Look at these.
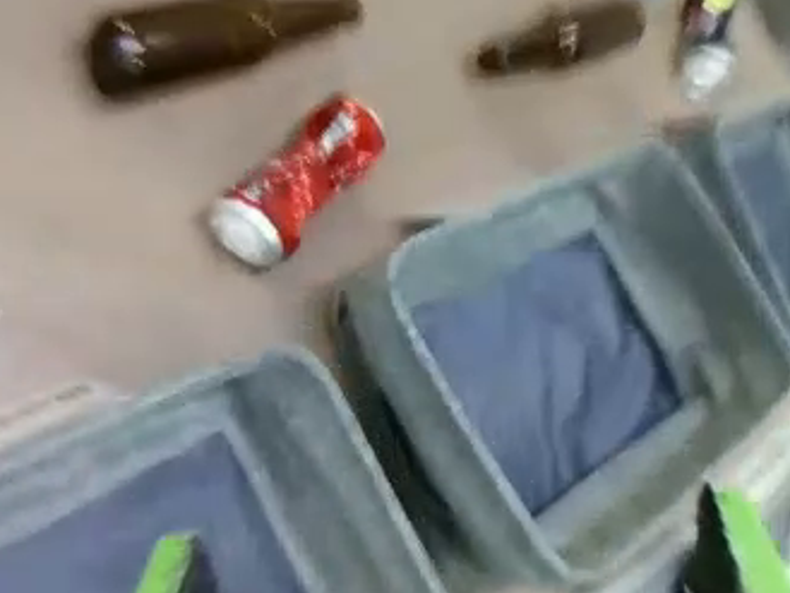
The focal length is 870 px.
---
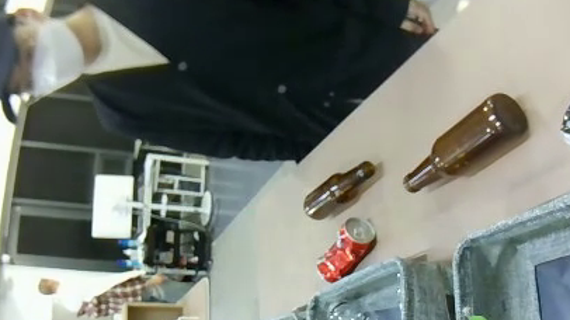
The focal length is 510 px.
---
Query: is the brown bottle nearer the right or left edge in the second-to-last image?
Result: Left
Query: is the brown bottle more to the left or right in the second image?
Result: Right
